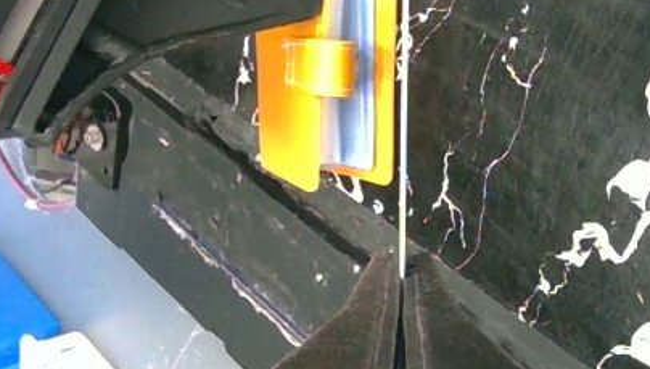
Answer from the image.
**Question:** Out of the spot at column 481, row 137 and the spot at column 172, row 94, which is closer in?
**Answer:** The spot at column 481, row 137 sits closer.

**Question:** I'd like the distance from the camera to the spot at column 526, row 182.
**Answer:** 27.0cm.

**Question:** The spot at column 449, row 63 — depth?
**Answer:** Roughly 28.4cm from the viewpoint.

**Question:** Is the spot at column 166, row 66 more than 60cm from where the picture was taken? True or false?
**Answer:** False.

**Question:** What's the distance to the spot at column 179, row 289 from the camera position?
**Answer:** Roughly 47.8cm.

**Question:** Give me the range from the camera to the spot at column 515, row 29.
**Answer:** It's 25.9cm away.

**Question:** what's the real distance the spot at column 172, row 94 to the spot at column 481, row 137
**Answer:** Roughly 24.2cm.

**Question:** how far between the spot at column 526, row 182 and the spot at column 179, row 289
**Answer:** About 28.1cm, straight-line.

